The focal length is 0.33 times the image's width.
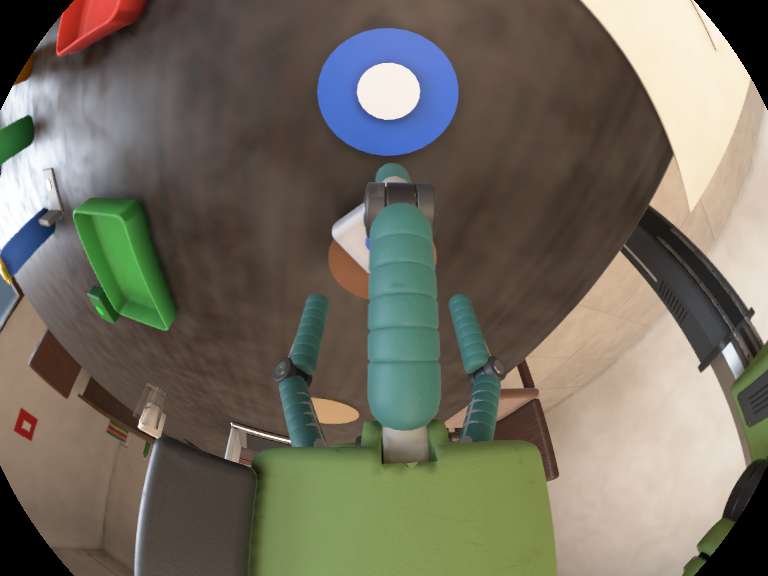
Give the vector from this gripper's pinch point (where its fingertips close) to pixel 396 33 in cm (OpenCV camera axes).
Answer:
(0.2, -10.5, -5.9)

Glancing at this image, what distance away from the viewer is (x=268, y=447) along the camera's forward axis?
0.56 metres

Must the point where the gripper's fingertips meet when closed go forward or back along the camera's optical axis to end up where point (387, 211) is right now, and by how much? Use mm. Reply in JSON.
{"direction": "back", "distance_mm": 80}

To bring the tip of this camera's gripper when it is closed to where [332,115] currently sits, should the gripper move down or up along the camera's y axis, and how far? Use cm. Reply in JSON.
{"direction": "up", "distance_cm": 7.5}

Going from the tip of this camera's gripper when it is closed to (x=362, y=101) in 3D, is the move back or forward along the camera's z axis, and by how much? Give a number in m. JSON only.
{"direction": "back", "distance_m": 0.038}

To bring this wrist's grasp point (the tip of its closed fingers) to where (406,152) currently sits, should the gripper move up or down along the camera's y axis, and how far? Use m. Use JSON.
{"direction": "up", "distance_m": 0.060}

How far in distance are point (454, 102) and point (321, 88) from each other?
0.06 m

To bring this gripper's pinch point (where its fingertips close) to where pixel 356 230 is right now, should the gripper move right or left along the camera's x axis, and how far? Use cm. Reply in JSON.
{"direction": "left", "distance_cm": 1.8}

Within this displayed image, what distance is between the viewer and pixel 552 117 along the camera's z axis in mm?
97

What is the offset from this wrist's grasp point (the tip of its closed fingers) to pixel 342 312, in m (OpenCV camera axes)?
(-0.036, 0.027, 0.070)

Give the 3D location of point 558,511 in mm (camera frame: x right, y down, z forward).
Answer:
(2323, 2975, 1865)

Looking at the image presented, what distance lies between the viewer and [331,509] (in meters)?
0.03

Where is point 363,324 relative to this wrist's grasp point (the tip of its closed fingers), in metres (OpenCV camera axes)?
(-0.020, 0.037, 0.080)

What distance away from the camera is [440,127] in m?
0.10

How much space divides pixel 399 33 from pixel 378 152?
0.06 m

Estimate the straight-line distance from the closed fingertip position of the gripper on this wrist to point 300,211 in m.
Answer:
0.07

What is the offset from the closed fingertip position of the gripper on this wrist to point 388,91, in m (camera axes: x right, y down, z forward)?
(-0.001, -0.080, -0.041)

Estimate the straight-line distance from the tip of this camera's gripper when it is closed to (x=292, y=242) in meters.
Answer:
0.07

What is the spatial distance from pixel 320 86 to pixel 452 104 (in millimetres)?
62

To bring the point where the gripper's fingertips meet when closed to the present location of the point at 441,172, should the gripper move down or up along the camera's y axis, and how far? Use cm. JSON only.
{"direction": "up", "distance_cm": 5.6}
